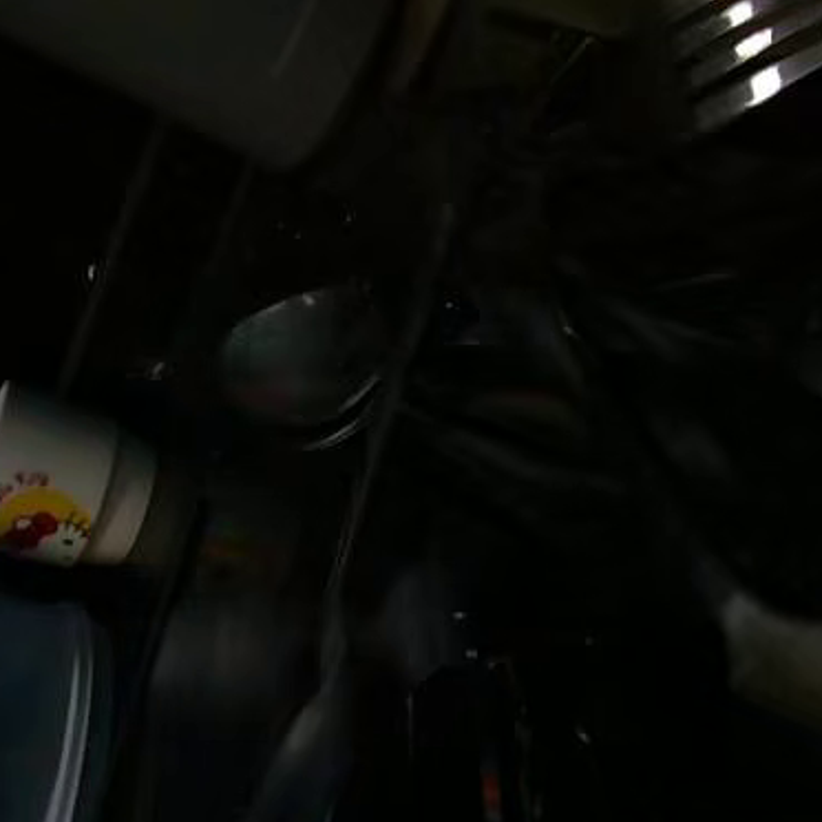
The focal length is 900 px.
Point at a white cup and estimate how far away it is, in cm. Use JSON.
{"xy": [62, 487], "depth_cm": 43.2}
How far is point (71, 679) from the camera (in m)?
0.41
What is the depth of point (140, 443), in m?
0.47
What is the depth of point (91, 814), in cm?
38.2
